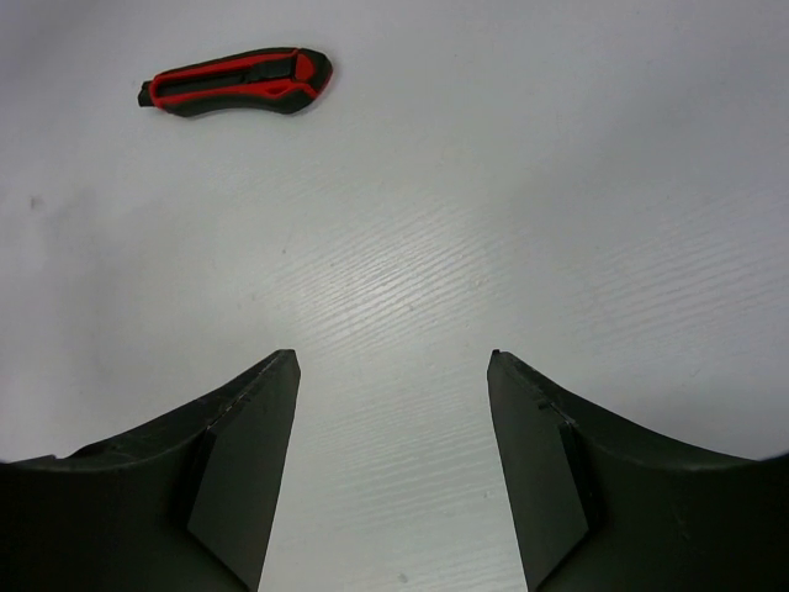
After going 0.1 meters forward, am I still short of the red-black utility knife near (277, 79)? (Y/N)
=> Y
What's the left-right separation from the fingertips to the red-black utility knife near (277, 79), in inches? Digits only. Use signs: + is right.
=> -2.8
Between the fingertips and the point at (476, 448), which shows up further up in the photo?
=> the fingertips
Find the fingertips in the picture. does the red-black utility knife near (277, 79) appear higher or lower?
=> higher
